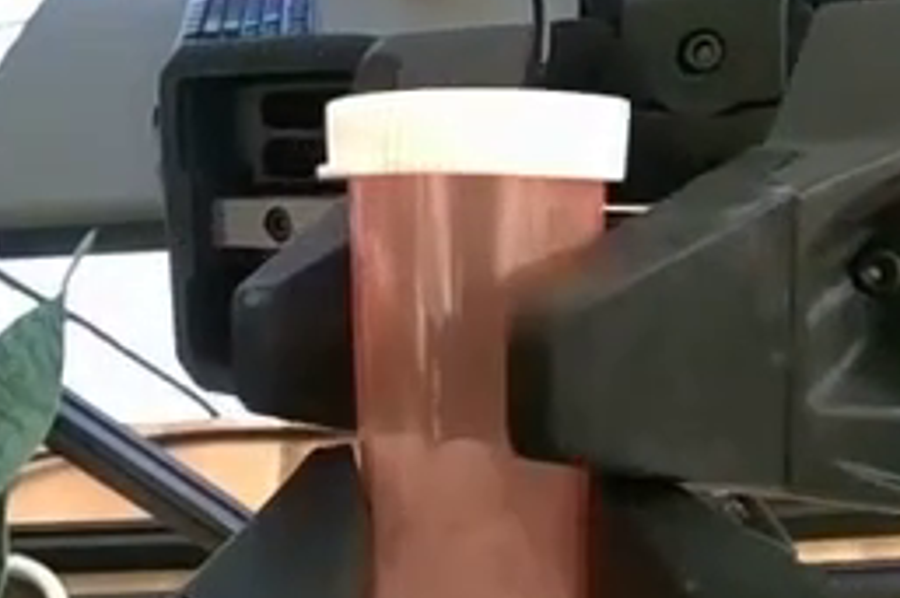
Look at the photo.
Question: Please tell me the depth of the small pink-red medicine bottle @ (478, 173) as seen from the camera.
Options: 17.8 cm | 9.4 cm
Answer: 9.4 cm

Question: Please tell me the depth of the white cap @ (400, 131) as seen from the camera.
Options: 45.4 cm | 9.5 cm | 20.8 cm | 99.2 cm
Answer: 9.5 cm

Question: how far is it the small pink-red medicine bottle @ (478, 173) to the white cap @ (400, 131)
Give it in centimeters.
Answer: 0.7 cm

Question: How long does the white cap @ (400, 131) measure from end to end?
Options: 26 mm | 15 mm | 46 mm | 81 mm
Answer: 26 mm

